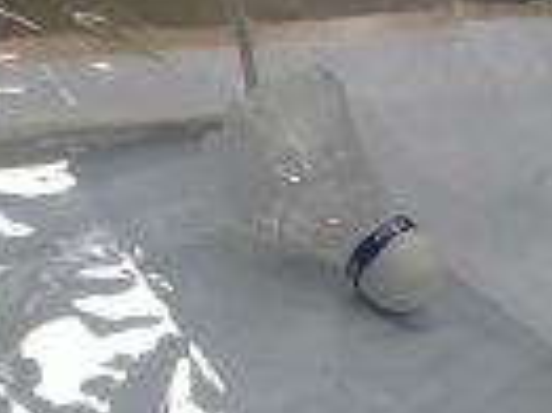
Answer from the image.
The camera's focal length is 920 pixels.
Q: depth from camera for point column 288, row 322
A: 27.6 centimeters
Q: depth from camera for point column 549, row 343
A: 28.2 centimeters
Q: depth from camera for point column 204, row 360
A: 25.4 centimeters
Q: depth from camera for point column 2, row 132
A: 36.6 centimeters
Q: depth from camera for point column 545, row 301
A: 30.7 centimeters
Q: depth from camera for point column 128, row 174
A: 35.7 centimeters
